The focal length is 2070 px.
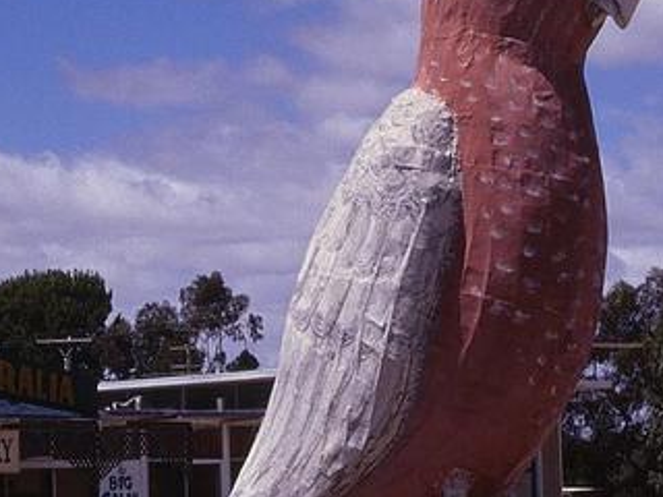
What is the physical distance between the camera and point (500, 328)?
1485 centimetres

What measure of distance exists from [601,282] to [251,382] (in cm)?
2432

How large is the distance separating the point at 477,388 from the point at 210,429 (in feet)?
71.2

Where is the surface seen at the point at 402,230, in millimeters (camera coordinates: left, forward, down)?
(-524, 15147, -129)

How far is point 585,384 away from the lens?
1685 inches

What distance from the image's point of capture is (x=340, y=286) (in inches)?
607

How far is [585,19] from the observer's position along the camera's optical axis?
1549 cm

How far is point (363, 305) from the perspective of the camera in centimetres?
1518

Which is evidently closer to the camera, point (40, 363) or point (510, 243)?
point (510, 243)

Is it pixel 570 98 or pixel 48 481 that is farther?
pixel 48 481

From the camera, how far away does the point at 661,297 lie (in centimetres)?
7693

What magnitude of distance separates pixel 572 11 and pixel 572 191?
1390 millimetres

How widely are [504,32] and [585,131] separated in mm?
959

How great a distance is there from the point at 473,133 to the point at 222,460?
850 inches

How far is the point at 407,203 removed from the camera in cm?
1518

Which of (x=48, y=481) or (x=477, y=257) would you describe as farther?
(x=48, y=481)

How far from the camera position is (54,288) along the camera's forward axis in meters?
78.1

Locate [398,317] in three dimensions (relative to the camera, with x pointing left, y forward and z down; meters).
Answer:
(-0.49, 14.99, 0.50)

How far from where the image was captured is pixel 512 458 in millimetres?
15257

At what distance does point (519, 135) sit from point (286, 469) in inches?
120

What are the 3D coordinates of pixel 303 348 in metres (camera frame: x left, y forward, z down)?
(0.21, 15.64, 0.76)
